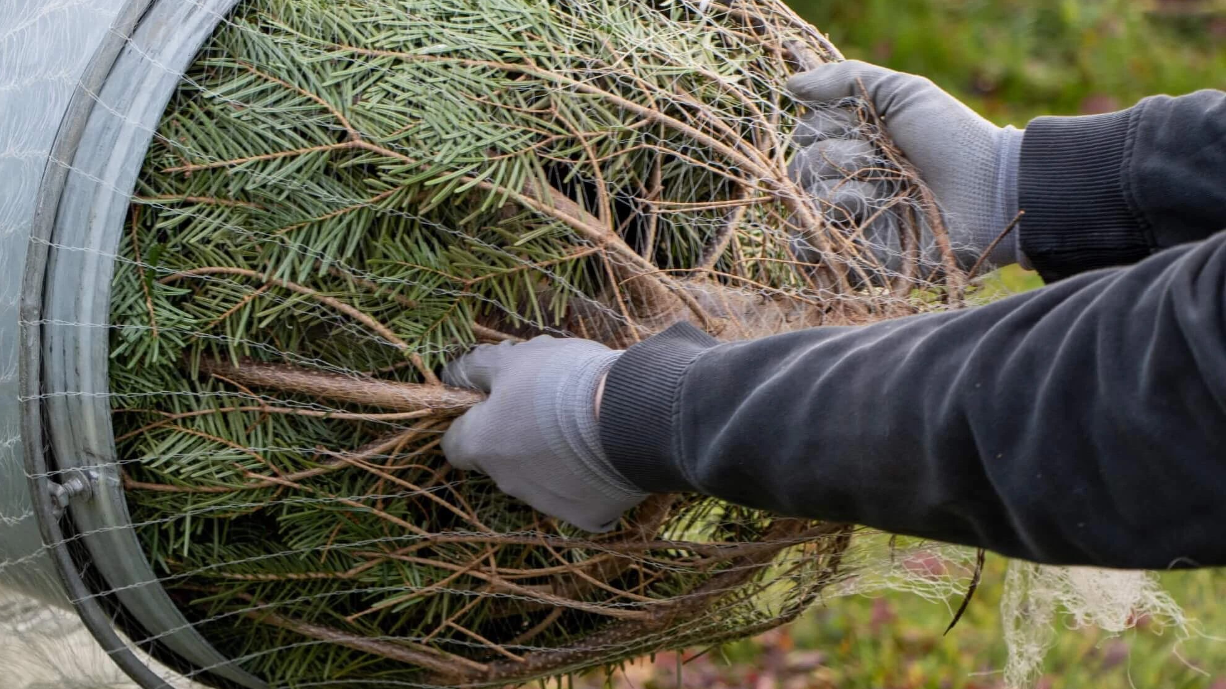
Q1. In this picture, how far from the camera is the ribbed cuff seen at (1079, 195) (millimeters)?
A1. Its depth is about 1100 mm.

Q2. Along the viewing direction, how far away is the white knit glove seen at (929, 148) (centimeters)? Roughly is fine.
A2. Roughly 112 cm from the viewpoint.

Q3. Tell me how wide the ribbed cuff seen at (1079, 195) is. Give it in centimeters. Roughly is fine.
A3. Around 8 cm across.

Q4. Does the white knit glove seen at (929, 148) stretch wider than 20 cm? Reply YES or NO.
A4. NO

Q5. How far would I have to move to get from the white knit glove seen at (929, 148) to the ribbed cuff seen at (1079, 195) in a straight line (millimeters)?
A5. My estimate is 80 mm.

